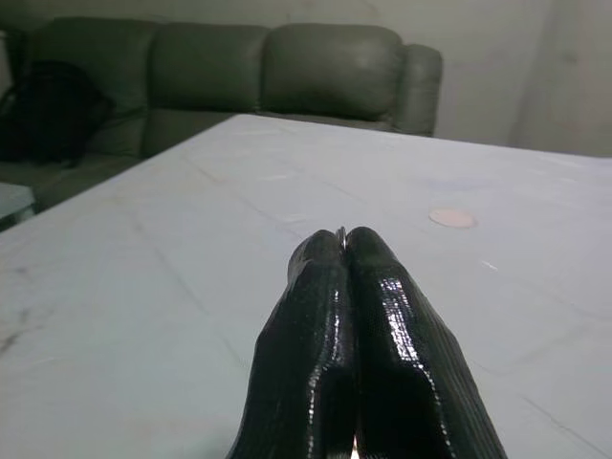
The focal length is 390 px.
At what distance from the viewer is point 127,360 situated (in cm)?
20.7

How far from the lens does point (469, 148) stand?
0.858m

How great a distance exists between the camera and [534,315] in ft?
0.865

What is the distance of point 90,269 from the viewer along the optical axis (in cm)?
28.4

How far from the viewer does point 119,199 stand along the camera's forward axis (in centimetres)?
39.9

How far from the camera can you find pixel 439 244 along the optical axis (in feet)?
1.147

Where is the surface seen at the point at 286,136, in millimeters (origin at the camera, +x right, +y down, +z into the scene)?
(-39, -182, 804)

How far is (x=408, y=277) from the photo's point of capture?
7.4cm

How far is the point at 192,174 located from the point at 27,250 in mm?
209

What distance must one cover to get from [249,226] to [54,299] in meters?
0.162

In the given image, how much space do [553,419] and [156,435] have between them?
0.609 feet

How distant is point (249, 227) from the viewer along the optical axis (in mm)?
357

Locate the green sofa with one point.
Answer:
[278,71]

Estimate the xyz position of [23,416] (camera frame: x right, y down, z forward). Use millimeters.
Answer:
(-127, 86, 175)

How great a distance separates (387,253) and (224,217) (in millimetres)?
307

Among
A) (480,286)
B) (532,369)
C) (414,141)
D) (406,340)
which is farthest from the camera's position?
(414,141)

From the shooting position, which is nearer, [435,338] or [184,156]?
[435,338]

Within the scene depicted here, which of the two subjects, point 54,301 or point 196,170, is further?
point 196,170
